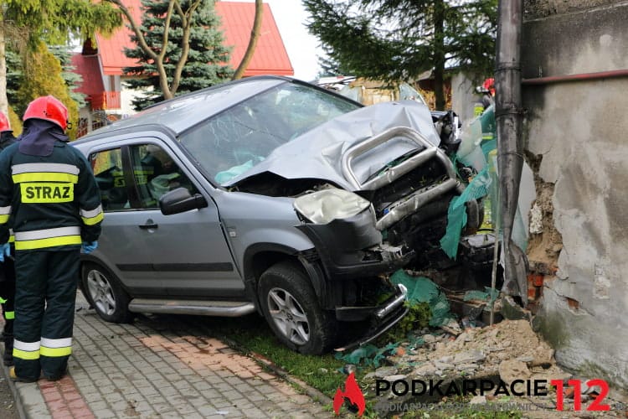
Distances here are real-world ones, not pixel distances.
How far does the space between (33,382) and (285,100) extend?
3.17 meters

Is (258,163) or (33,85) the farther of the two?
(33,85)

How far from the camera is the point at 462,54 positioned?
11.6m

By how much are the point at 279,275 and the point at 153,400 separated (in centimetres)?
121

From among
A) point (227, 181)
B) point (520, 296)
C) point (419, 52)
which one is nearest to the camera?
point (520, 296)

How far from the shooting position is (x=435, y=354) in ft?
14.3

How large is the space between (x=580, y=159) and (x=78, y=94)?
31754 mm

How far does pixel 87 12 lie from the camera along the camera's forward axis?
45.3 ft

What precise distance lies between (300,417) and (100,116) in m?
30.0

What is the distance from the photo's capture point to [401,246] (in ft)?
15.2

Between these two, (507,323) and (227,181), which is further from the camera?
(227,181)

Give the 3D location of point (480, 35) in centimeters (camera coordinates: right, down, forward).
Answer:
(287, -300, 1131)

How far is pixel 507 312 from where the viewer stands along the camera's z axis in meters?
4.35

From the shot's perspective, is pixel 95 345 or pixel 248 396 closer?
pixel 248 396

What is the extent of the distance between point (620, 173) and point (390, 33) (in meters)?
9.06

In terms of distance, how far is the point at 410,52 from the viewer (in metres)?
11.9

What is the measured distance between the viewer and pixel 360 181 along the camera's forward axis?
15.9 feet

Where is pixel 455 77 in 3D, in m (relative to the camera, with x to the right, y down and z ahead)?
(2.73, -2.53, 12.56)

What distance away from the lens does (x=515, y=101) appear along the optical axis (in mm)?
4098

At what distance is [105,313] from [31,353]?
1.80 meters

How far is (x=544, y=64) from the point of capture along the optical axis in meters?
4.01

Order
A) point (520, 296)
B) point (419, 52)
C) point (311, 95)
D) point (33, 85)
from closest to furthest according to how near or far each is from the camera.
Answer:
point (520, 296), point (311, 95), point (419, 52), point (33, 85)

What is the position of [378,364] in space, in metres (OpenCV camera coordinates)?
(0.45, 1.07, 4.54)
